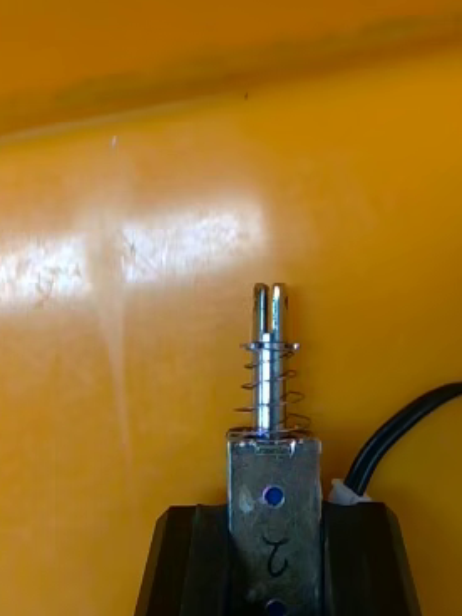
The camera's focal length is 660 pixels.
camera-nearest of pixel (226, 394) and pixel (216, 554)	pixel (216, 554)
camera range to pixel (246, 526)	10 cm
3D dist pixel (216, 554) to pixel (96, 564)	3 cm
